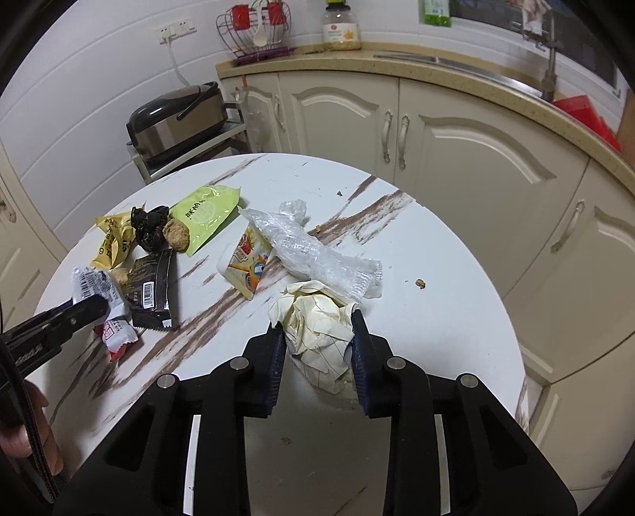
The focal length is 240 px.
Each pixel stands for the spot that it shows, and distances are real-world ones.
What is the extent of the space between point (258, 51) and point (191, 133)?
0.476 metres

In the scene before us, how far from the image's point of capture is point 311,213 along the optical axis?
8.20 inches

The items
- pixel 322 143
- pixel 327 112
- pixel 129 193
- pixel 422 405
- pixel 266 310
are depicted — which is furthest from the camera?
pixel 129 193

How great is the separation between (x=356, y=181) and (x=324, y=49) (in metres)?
1.007

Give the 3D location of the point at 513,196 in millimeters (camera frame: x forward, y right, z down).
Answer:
(369, 407, -122)

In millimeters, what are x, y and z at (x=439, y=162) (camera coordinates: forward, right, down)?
(467, 277, -206)

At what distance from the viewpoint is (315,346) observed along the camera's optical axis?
0.365 feet

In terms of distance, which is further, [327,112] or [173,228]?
[327,112]

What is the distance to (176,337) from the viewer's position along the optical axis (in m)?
0.145

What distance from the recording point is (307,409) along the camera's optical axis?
0.111m

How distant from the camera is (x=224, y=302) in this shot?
0.160 meters

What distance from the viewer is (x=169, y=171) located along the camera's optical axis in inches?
26.58

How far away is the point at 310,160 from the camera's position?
0.269m

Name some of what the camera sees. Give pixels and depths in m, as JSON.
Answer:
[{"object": "crumpled paper ball", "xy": [318, 322], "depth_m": 0.115}]

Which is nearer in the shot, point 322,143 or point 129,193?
point 322,143

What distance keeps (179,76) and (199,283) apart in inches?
40.92

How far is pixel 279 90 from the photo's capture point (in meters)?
0.662

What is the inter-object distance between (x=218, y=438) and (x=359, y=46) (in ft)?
4.040
